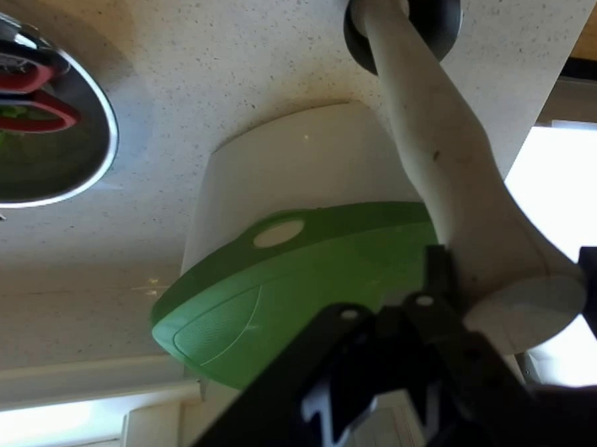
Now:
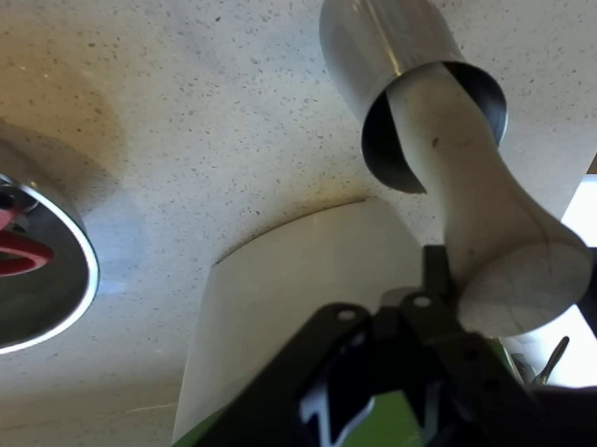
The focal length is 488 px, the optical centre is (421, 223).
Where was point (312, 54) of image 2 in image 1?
out of view
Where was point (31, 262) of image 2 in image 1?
[62, 122]
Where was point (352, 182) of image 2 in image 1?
[337, 85]
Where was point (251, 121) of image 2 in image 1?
[250, 17]
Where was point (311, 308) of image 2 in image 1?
[297, 178]
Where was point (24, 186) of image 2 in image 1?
[60, 50]
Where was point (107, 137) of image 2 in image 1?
[124, 21]
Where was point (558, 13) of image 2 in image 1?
out of view
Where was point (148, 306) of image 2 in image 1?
[154, 188]
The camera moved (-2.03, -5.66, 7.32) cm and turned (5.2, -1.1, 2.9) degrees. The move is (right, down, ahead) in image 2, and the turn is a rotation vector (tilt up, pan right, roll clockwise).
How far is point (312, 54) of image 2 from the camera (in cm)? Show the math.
Match in image 1: out of view, so can't triangulate
Depth ≈ 36.6 cm
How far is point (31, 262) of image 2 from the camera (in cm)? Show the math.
Match in image 1: (62, 122)
Lens distortion: small
Without the rotation = (62, 122) rotated by (-5.2, 1.1, -2.9) degrees = (77, 186)
Shift in y = 186 − 262 = -76 px
Pixels from centre = 186 − 223 = -37 px
Depth = (focal length × move down − pixels from centre × move ahead) / shift = (488 × (-5.66) − (-37) × 7.32) / (-76) = (-2762.08 − (-270.84)) / (-76) = -2491.24 / (-76) = 32.8 cm
